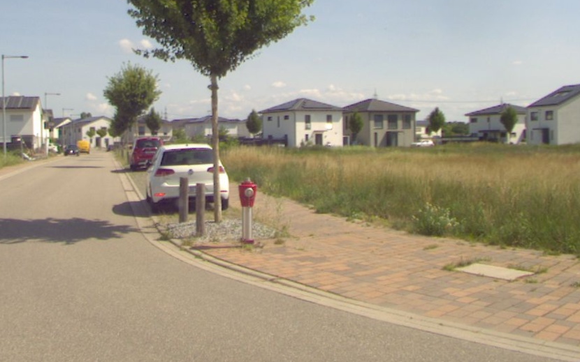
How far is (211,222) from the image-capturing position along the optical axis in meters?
12.3

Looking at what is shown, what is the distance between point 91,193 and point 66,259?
11762 mm

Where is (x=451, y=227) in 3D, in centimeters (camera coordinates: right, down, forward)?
(235, 64, 1099)

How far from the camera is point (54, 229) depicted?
39.4ft

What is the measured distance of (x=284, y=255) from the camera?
31.8ft

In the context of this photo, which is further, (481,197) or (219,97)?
(481,197)

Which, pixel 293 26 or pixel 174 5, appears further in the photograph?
pixel 293 26

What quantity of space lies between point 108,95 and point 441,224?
1248 inches

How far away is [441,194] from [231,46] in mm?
5246

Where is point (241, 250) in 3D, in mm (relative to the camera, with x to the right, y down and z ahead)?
(-717, 960, 9980)

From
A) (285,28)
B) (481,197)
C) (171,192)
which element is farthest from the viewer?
(171,192)

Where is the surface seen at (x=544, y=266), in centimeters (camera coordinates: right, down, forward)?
(294, 96, 897)

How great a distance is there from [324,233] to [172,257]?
3.05 m

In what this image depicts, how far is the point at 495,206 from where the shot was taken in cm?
1207

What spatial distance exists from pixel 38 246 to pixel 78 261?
1.34 m

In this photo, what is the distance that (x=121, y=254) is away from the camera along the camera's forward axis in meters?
9.59

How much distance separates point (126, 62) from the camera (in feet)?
131

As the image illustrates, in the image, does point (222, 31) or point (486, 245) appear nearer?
point (486, 245)

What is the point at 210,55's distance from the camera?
11.5 metres

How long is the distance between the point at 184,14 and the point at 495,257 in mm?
5854

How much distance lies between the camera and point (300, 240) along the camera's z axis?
36.1 feet

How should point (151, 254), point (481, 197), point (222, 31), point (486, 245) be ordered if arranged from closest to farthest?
point (151, 254) → point (486, 245) → point (222, 31) → point (481, 197)

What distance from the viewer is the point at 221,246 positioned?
10.4 m
